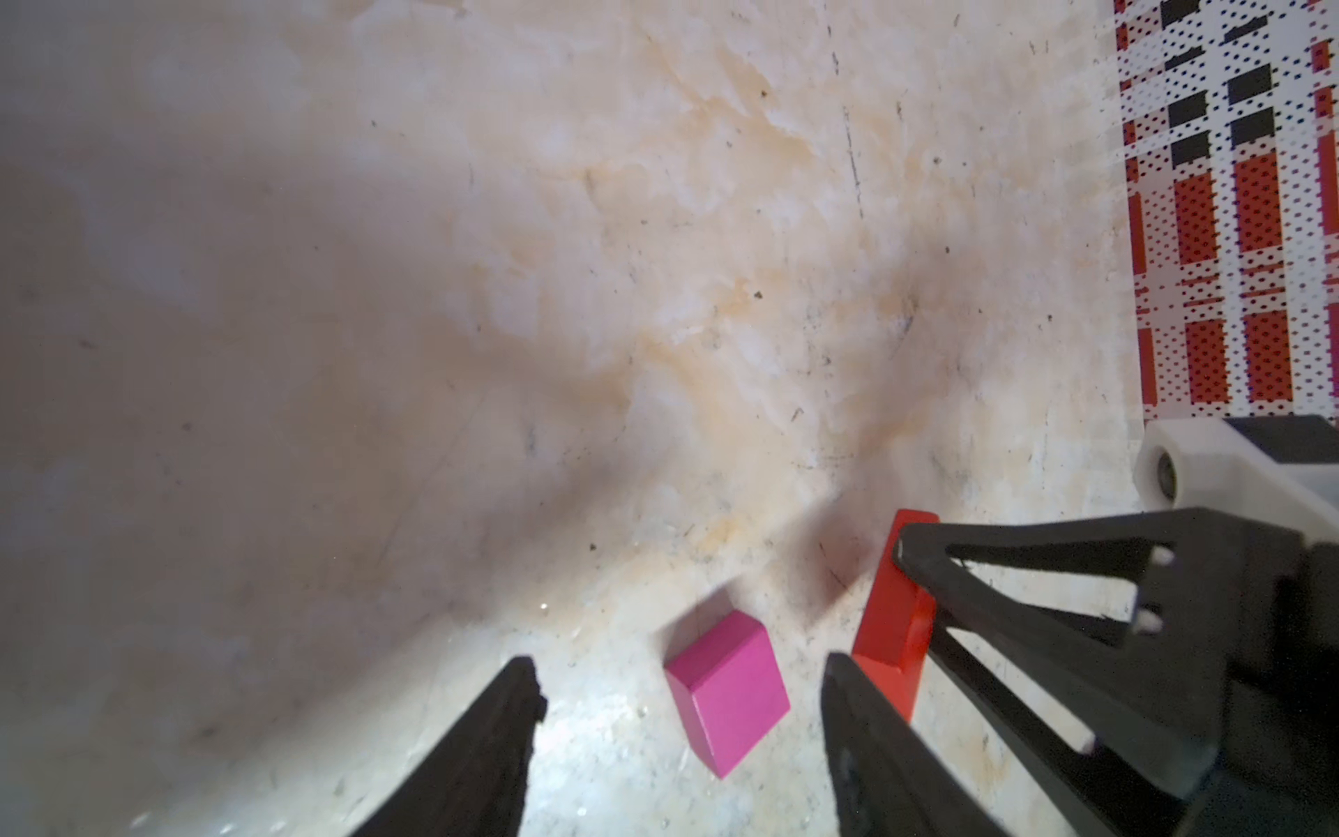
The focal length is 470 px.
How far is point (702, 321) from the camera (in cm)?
15.1
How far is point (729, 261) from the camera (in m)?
0.157
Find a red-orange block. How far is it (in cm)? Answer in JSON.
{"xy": [890, 649], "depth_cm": 15.1}
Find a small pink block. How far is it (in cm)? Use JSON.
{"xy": [727, 687], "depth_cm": 13.7}
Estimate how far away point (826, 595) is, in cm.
18.0
